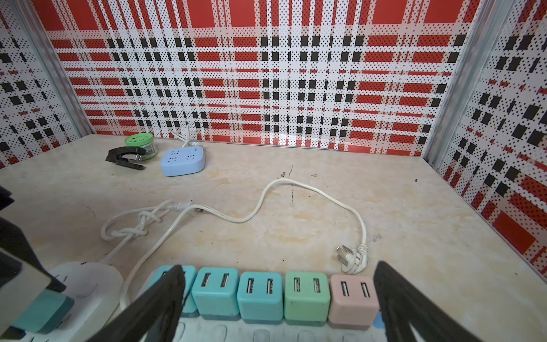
1. Looking at the blue socket block near <261, 285>, how wide is it? (Unit: m)
About 0.040 meters.
2. the depth at the blue socket block near <261, 285>? (Unit: m)
About 0.173 meters.
